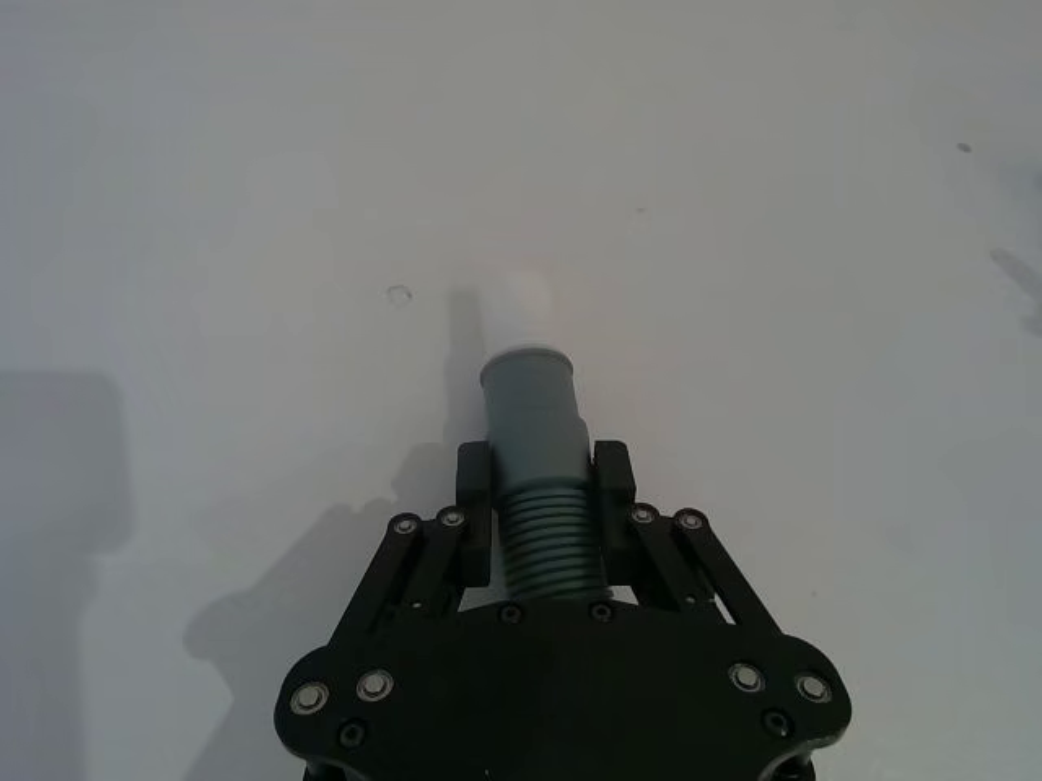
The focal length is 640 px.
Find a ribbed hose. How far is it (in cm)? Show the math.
Location: (538, 537)
Edge pixels: (495, 481), (589, 469)
Span in the image = sqrt((589 - 495)^2 + (481 - 469)^2) = 95 px
Real span ≈ 2.3 cm
Distance = focal length * real span / span in the image = 640 * 2.3 / 95 = 15.5 cm
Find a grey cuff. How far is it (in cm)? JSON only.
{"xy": [531, 399], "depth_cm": 16.4}
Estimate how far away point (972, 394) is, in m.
0.218
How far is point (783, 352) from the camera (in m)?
0.205
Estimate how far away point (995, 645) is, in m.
0.181
